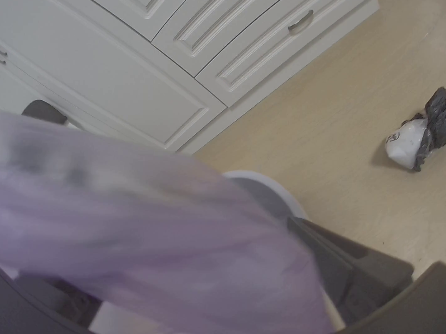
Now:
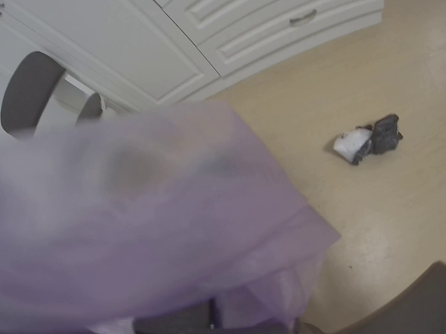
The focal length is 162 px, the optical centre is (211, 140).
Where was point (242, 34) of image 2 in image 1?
[241, 54]
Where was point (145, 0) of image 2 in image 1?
[133, 36]
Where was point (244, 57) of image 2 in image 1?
[249, 80]
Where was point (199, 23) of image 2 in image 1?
[192, 51]
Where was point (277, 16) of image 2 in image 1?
[273, 26]
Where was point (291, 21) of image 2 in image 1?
[289, 29]
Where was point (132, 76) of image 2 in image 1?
[134, 121]
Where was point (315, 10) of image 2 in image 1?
[311, 11]
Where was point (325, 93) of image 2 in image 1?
[350, 96]
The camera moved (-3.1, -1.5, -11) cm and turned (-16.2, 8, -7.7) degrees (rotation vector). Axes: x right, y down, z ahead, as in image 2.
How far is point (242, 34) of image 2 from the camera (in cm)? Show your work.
In image 1: (241, 54)
Lens distortion: too large to triangulate
Depth by eye ≈ 51.3 cm
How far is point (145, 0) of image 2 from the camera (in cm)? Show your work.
In image 1: (133, 36)
Lens distortion: too large to triangulate
Depth by eye ≈ 38.1 cm
